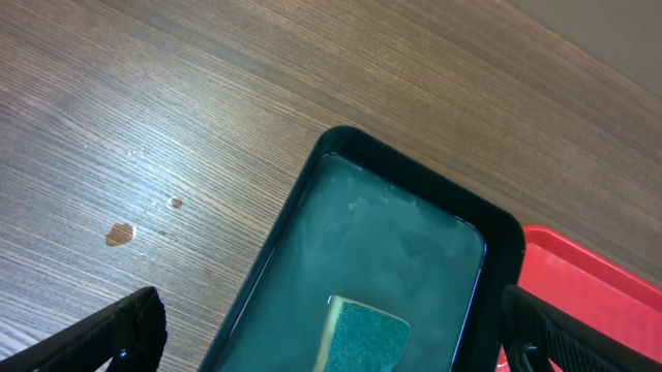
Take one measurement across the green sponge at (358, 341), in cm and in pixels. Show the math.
Actual span ≈ 5.7 cm
Edge pixels: (323, 333), (403, 352)
Span in pixels = sqrt((403 - 323)^2 + (352 - 333)^2) = 82 px
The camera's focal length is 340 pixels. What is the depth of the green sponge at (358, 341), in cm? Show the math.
Distance from the camera = focal length * actual span / span in pixels = 340 * 5.7 / 82 = 23.6 cm
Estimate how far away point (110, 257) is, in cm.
23.1
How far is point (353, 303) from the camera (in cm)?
23.5
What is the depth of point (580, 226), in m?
0.334
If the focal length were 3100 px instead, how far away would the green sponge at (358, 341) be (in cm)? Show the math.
Distance from the camera = focal length * actual span / span in pixels = 3100 * 5.7 / 82 = 215.5 cm
